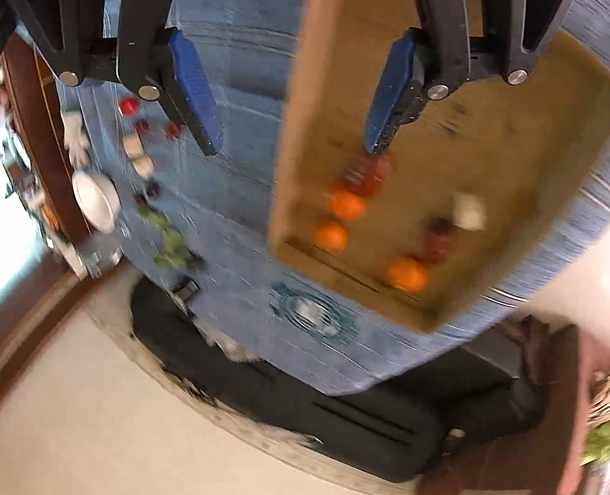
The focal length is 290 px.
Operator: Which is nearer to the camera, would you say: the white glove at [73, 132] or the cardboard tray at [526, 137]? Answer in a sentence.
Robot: Of the cardboard tray at [526, 137] and the white glove at [73, 132], the one nearer the lens is the cardboard tray.
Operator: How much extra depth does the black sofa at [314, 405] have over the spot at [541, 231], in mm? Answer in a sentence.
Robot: How much farther the black sofa at [314, 405] is than the spot at [541, 231] from the camera: 1072mm.
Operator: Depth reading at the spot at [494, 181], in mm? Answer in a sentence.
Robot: In this image, the depth of the spot at [494, 181] is roughly 183mm.
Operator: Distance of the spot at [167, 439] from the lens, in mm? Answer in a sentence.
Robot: The scene depth at the spot at [167, 439] is 1168mm.
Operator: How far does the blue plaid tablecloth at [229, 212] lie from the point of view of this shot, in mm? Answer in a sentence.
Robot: The blue plaid tablecloth at [229, 212] is at a depth of 373mm.
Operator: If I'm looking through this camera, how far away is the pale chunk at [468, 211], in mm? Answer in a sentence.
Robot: The distance between the camera and the pale chunk at [468, 211] comes out to 186mm.
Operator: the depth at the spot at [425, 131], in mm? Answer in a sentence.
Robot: The range from the camera to the spot at [425, 131] is 187mm.
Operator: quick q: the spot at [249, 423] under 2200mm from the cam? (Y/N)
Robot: Y.
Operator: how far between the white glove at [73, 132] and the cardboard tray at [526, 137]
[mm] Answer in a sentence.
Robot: The segment joining the white glove at [73, 132] and the cardboard tray at [526, 137] has a length of 709mm.
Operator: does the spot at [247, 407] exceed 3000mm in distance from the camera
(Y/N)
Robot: N.
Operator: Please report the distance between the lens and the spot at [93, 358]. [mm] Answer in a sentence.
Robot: The spot at [93, 358] sits 1280mm from the camera.
